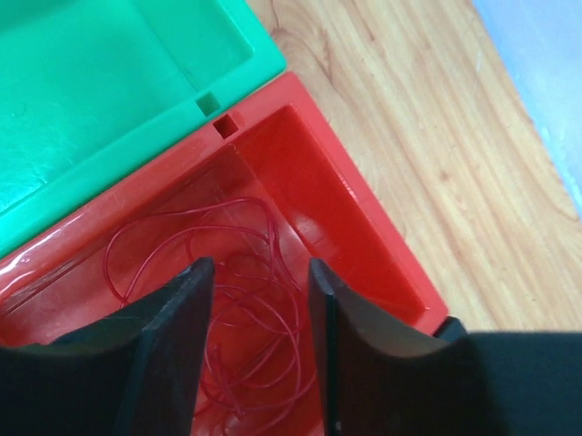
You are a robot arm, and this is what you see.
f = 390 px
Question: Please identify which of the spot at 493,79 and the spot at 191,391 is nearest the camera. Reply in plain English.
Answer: The spot at 191,391 is in front.

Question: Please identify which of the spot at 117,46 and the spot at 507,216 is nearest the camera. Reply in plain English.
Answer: The spot at 117,46 is in front.

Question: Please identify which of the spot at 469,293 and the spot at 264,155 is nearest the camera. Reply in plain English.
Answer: The spot at 264,155 is in front.

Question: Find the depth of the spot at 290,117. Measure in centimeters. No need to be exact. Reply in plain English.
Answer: The depth is 15 centimetres.

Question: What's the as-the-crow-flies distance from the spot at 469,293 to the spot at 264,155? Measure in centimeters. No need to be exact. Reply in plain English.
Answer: 18 centimetres

